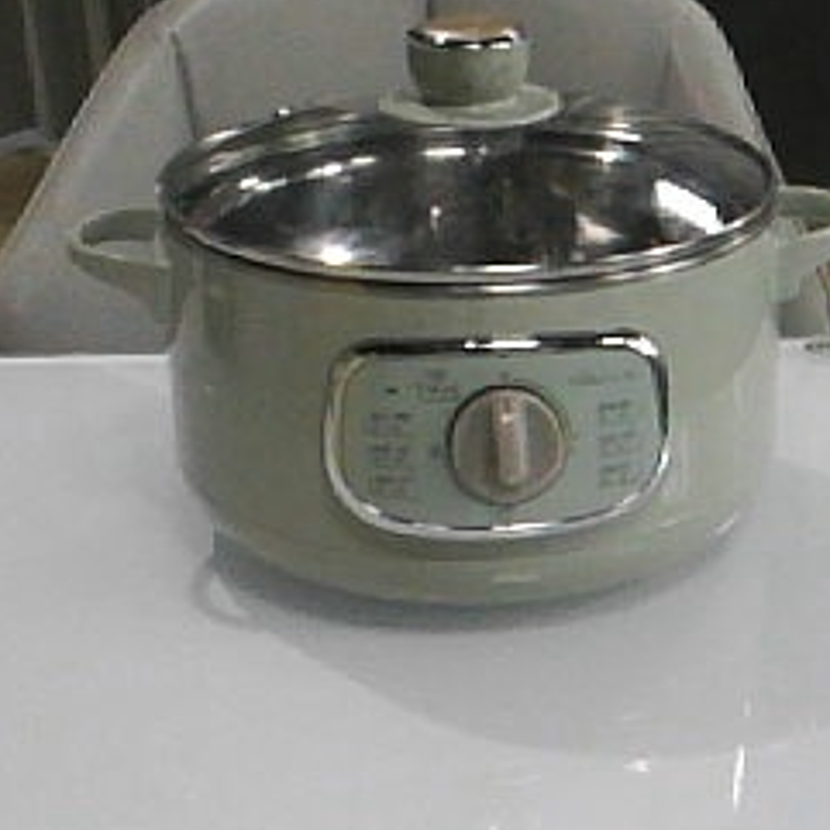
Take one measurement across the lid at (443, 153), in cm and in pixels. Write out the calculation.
Real size ≈ 23.2 cm
Edges: (184, 153), (762, 153)
Size in the image = 762 − 184 = 578 px
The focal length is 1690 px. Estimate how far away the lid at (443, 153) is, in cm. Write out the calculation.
Distance = focal length × real size / size in the image = 1690 × 23.2 / 578 = 67.8 cm
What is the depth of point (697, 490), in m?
0.633
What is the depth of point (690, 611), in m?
0.660
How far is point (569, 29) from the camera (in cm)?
100.9
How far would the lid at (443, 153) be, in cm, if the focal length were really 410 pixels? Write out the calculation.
Distance = focal length × real size / size in the image = 410 × 23.2 / 578 = 16.5 cm
